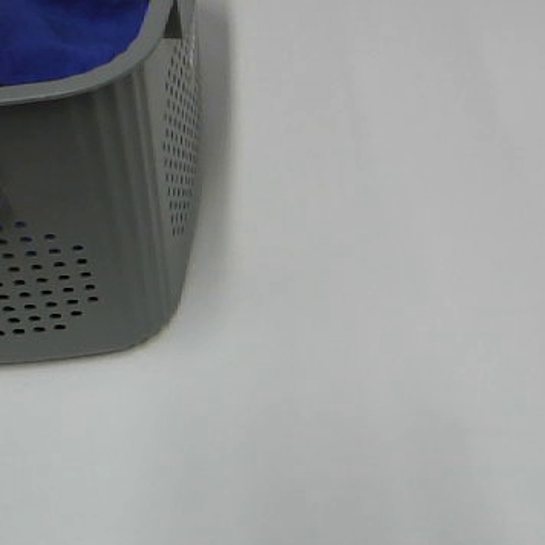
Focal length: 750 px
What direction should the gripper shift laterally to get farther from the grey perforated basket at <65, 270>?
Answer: Right.
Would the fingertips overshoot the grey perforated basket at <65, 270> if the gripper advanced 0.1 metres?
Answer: Nope.
